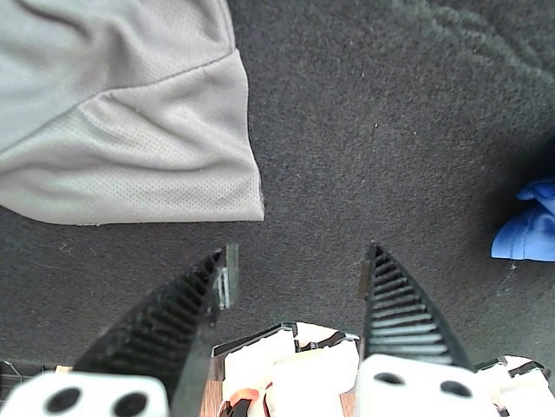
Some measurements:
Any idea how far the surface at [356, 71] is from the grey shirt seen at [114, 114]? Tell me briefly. Close to 102 mm.
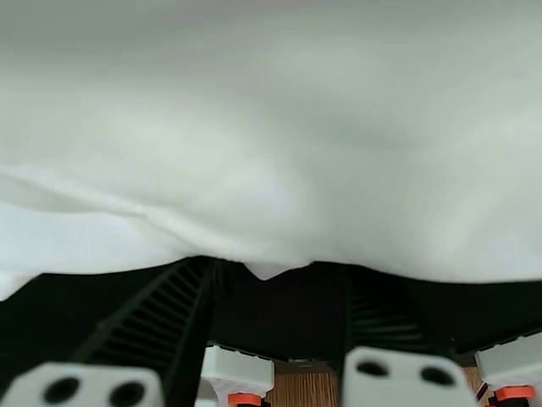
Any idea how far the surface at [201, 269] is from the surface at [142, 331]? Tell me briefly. Close to 36 mm.
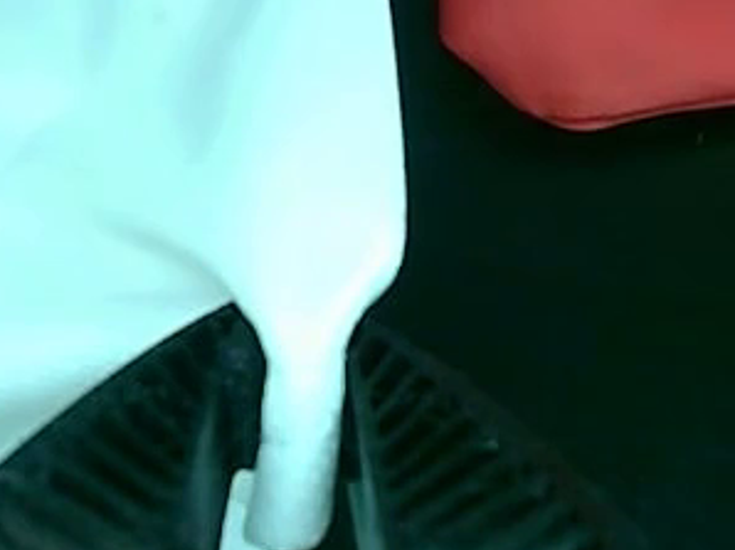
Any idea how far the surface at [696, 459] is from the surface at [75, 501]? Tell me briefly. Close to 195 mm.
